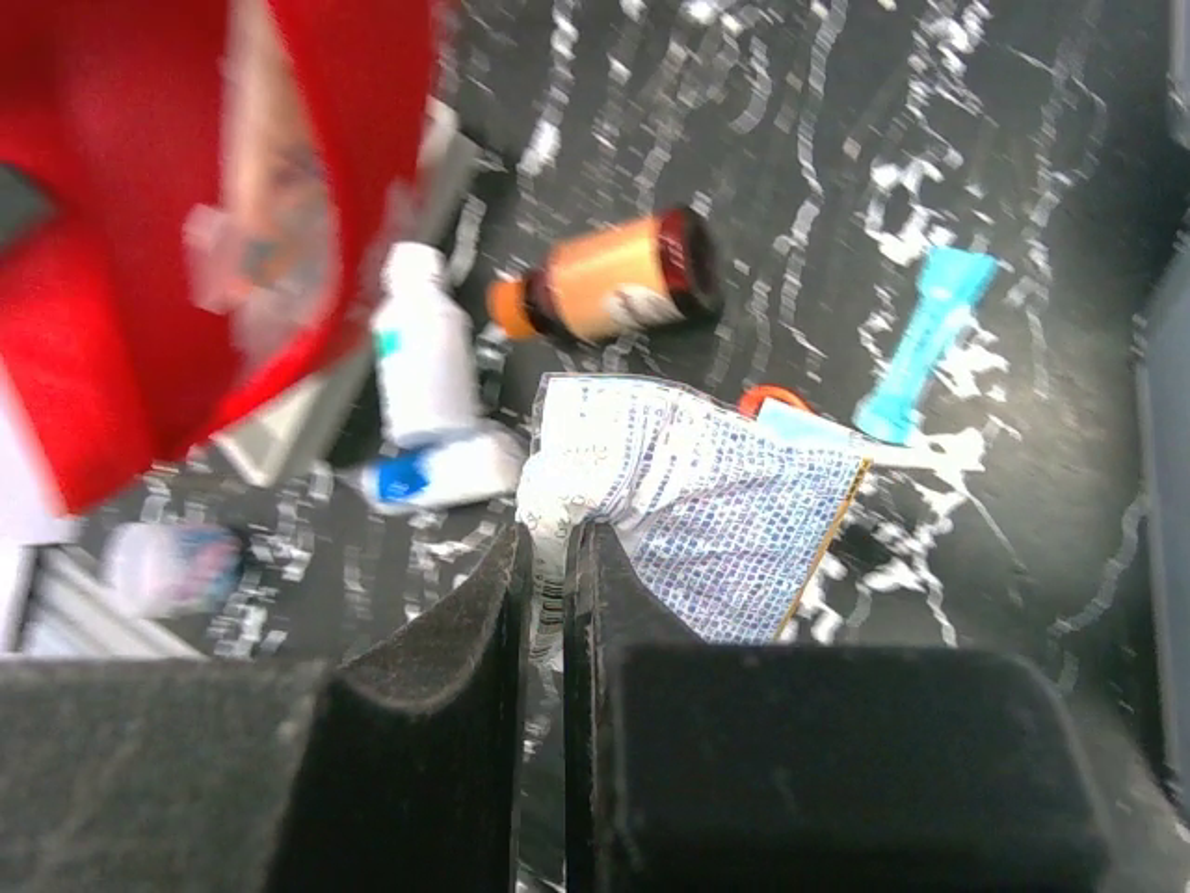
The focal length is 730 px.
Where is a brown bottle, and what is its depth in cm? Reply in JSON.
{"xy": [642, 274], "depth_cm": 29.2}
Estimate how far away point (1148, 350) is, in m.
0.234
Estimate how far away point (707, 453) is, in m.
0.140
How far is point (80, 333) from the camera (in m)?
0.189
